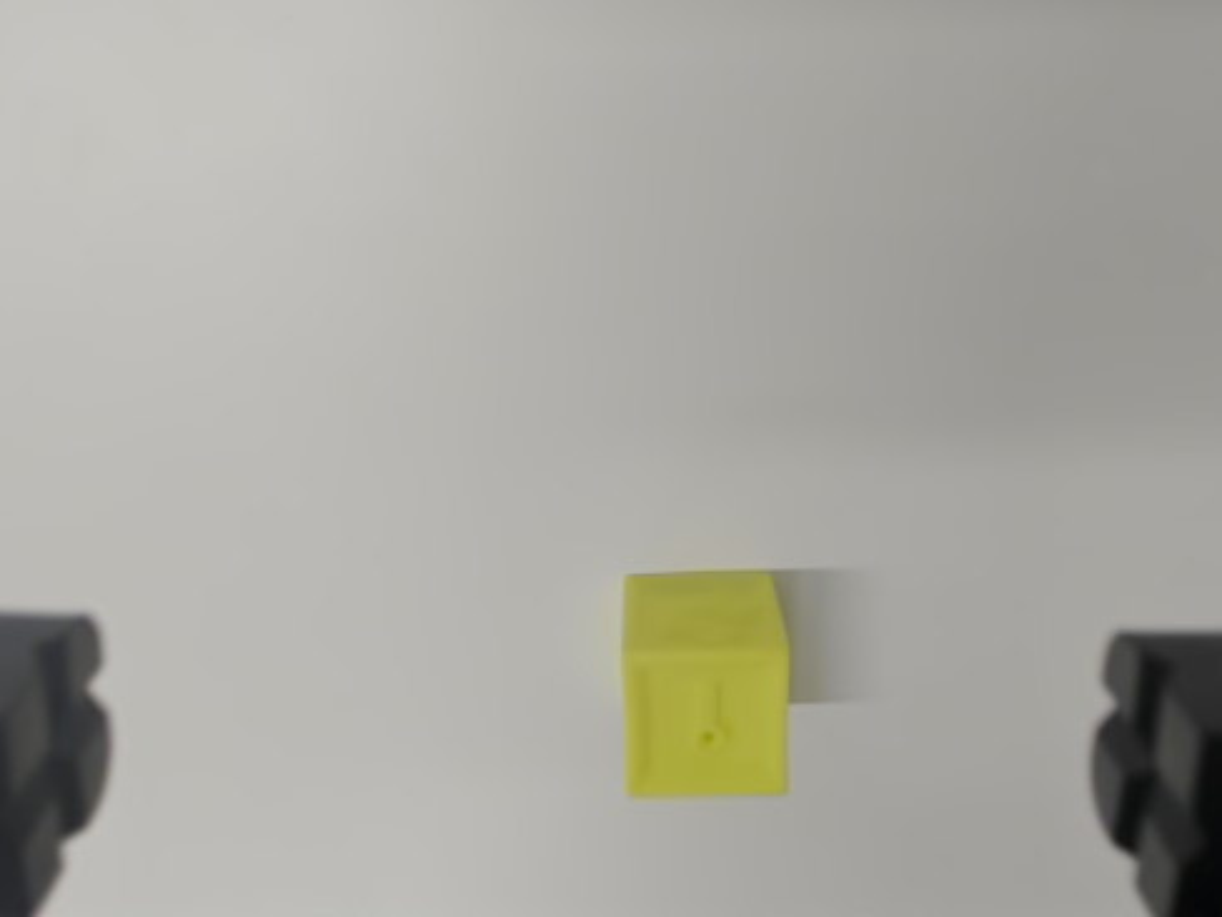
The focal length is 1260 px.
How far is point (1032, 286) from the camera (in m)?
0.426
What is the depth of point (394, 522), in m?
0.455
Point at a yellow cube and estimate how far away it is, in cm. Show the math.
Location: (707, 640)
Edges: (706, 575), (706, 795)
Span in pixels = 795 - 575 = 220 px
True span ≈ 7.2 cm
Depth = focal length × true span / span in pixels = 1260 × 7.2 / 220 = 41.2 cm
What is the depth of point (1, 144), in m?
0.420
